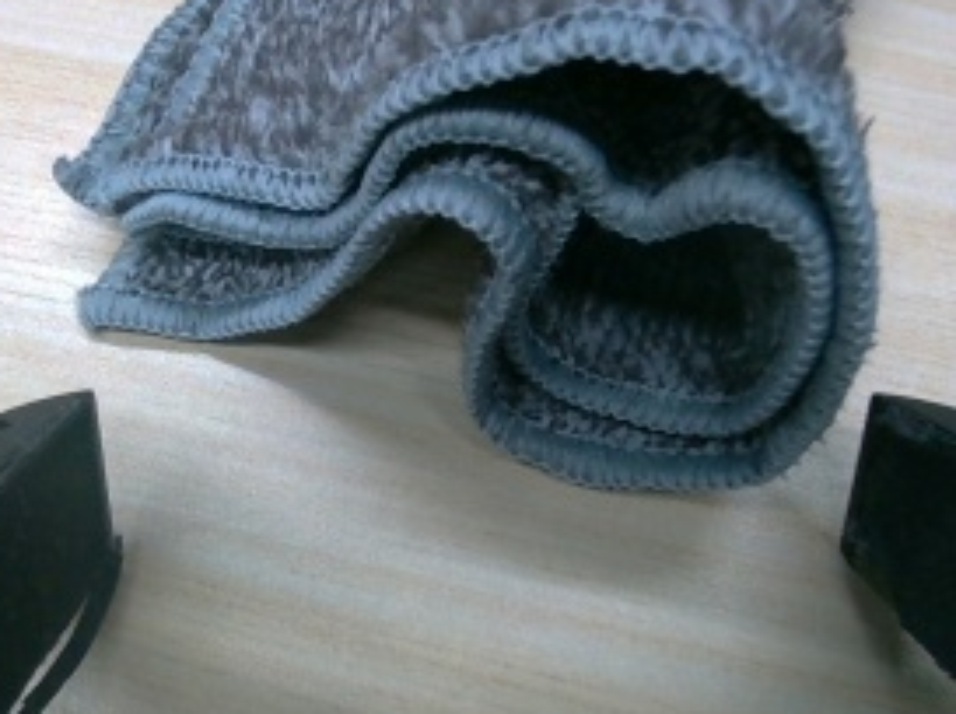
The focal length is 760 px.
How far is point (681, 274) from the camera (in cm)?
8.7
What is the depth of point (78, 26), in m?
0.14
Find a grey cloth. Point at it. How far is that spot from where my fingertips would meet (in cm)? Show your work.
Where the fingertips would meet: pixel (468, 411), depth ≈ 11.2 cm
Grey cloth: pixel (583, 99), depth ≈ 6.8 cm
Forward = object depth - fingertip depth = 6.8 - 11.2 = -4.4 cm
Right of the fingertips ≈ 0.7 cm
Down from the fingertips ≈ -3.0 cm
Total distance = √(forward² + right² + down²) = √((-4.4)² + 0.7² + (-3.0)²) = 5.4 cm
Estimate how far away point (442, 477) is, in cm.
10.1
